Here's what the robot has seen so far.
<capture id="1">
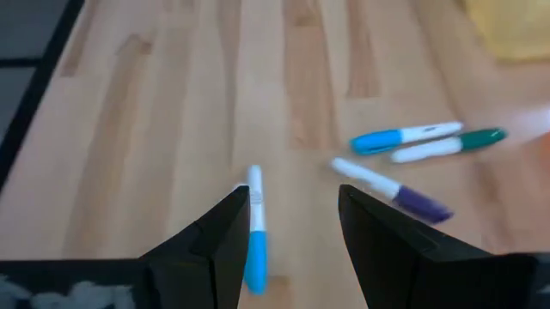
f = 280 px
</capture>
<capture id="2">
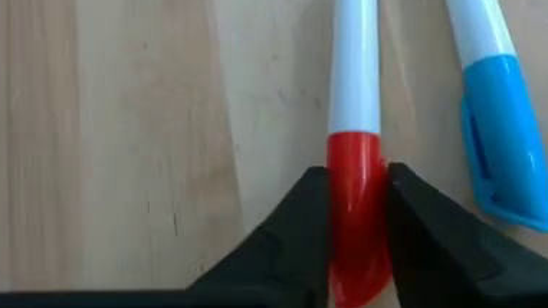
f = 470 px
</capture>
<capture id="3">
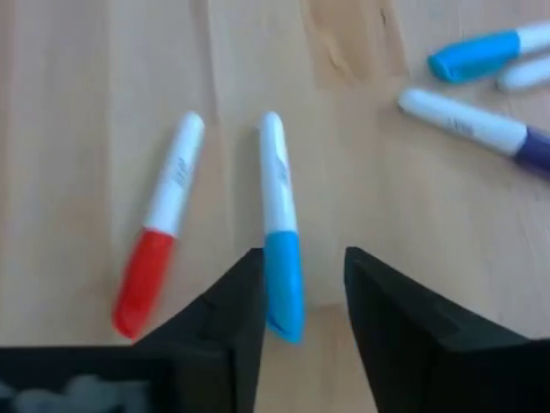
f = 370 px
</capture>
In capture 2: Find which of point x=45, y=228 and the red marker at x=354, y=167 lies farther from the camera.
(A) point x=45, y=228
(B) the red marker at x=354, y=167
A
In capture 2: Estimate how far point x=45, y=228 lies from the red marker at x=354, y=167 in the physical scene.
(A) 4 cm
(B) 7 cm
B
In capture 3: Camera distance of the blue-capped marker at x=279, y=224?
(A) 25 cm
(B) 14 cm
B
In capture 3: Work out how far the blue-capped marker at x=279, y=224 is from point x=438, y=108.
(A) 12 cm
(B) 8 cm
B
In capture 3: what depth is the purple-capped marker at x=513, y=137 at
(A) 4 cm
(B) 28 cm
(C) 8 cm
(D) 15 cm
D
